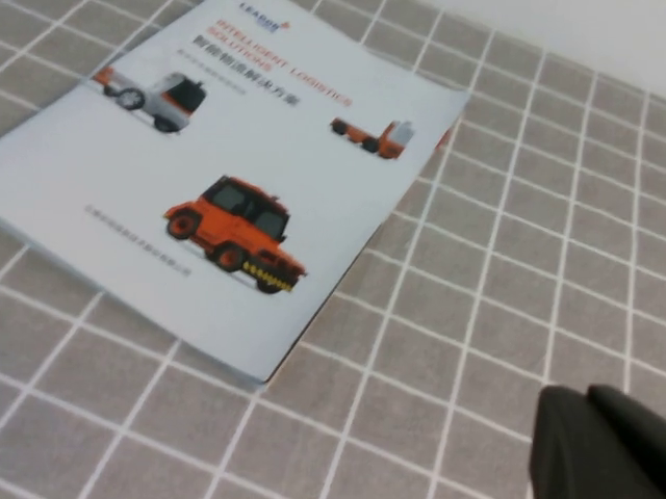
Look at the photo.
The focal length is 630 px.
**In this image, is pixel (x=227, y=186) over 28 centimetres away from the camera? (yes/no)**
yes

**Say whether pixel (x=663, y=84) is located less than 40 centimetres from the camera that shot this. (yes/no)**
no

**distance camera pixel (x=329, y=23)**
The camera is 51.7 centimetres from pixel (x=329, y=23).

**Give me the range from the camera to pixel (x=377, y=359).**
Around 34.7 centimetres.

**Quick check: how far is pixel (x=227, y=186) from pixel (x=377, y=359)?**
Estimated: 14.2 centimetres.

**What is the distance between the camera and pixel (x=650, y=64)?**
Approximately 54.4 centimetres.

